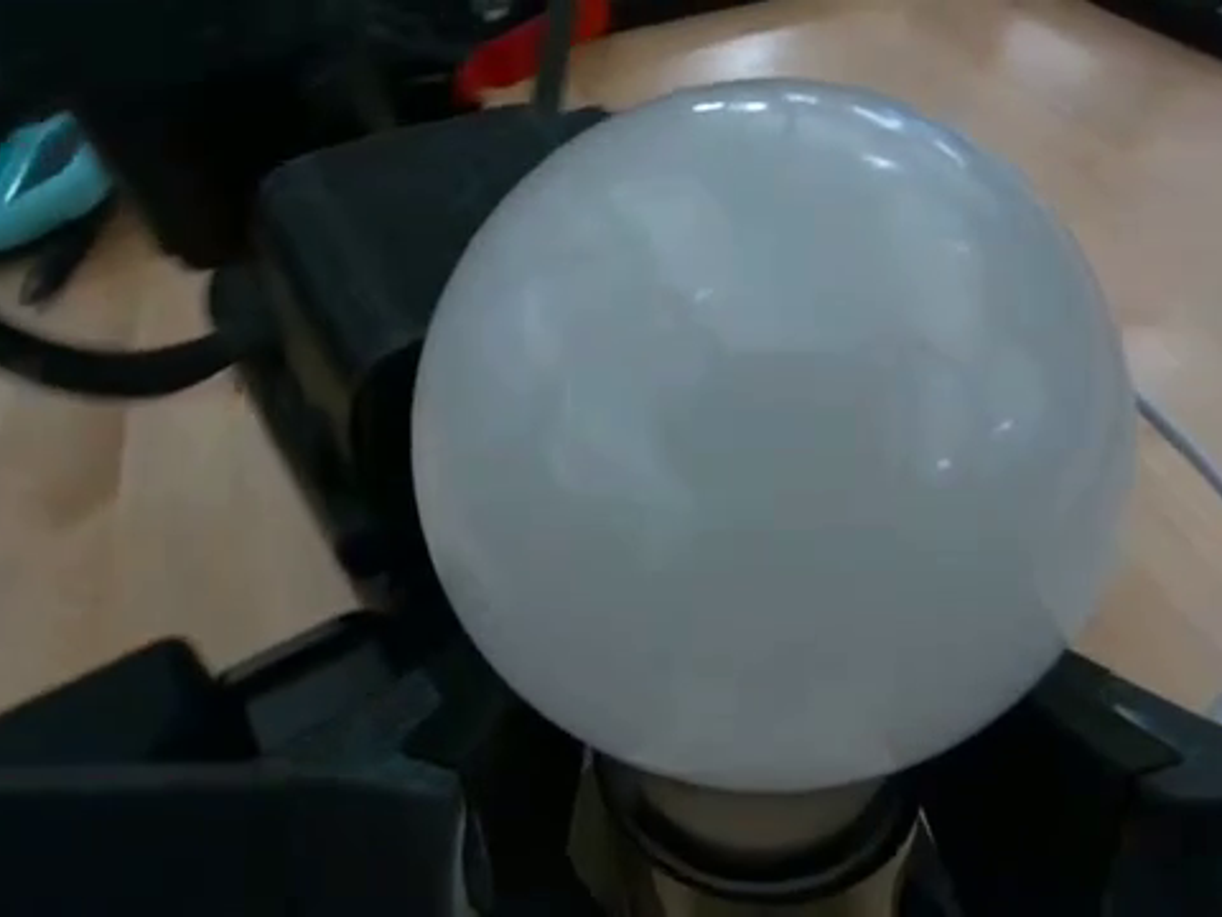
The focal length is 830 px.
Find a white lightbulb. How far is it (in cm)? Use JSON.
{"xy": [772, 398], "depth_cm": 5.7}
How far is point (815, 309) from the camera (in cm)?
5.7
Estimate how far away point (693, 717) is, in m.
0.06
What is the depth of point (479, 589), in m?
0.06
